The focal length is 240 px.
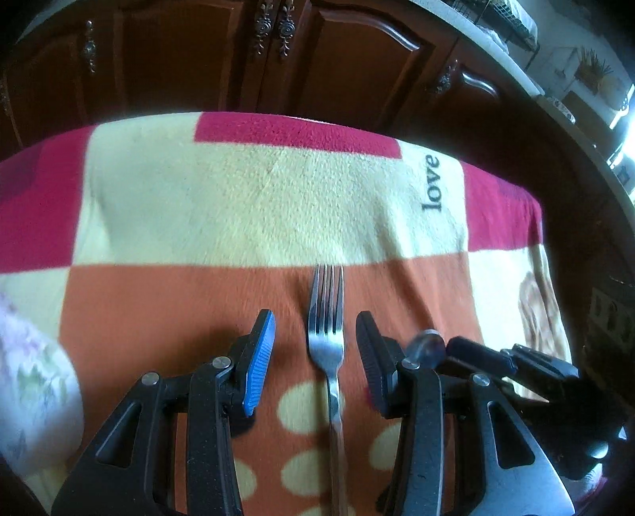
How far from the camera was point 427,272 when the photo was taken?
18.8cm

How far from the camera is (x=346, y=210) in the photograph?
17.7 cm

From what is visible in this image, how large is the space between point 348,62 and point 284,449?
24.51 inches

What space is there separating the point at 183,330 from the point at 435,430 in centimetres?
13.4

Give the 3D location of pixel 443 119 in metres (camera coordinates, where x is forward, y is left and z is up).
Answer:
(0.545, -0.374, 0.402)

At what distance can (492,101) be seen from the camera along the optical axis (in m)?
0.468

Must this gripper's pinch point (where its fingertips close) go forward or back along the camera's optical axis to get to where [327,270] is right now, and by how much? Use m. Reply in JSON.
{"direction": "forward", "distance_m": 0.034}

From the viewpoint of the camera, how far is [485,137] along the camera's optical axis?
590 mm

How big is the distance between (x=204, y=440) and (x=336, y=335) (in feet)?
0.352

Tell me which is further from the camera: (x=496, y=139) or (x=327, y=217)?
(x=496, y=139)

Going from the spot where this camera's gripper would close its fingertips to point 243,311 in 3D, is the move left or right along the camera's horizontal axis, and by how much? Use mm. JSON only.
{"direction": "left", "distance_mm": 42}

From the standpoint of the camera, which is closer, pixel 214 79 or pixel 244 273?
pixel 244 273

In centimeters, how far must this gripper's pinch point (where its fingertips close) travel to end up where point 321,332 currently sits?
1.7

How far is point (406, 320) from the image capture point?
16.7 centimetres

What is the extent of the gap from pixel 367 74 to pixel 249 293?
553 mm

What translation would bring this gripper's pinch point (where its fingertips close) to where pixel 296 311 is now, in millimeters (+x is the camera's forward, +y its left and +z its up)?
(19, 11, 3)

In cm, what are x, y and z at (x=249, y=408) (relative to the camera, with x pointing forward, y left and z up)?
(6.7, 2.1, -4.8)

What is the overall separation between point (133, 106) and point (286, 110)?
386 mm

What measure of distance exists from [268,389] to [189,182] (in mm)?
138

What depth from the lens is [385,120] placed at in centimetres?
55.3

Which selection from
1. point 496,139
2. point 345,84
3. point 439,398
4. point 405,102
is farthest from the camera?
point 496,139

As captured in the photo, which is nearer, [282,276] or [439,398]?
[439,398]

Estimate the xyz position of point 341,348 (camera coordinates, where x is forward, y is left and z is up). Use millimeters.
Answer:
(141, -17, -54)

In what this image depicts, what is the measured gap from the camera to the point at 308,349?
14.0 centimetres

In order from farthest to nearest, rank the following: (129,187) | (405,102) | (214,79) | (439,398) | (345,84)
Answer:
(405,102), (345,84), (214,79), (129,187), (439,398)

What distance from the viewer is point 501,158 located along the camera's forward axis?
657mm

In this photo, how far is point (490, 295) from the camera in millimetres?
204
